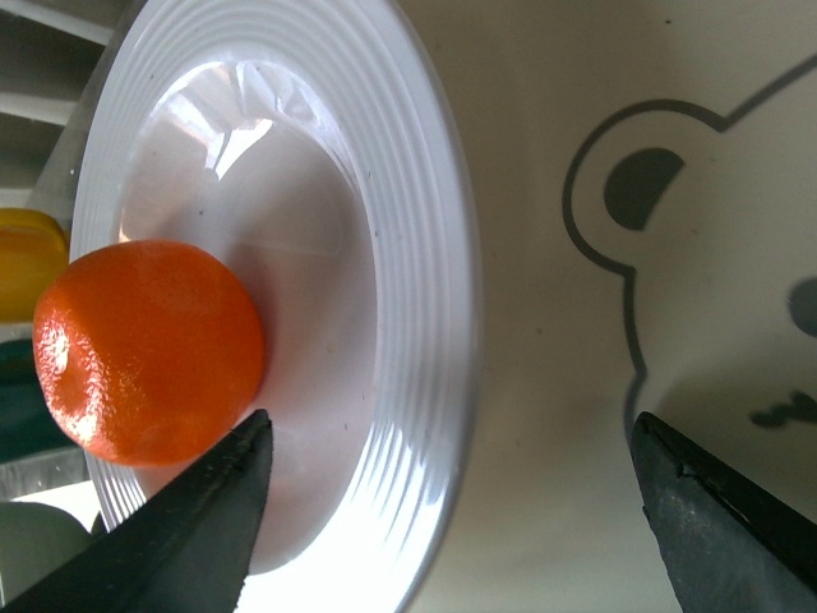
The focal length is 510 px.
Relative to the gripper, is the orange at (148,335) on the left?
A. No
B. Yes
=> B
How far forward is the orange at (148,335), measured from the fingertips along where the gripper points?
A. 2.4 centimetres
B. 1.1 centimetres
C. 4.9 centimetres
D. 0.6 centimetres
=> C
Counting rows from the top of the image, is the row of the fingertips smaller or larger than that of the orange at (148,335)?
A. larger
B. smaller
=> A
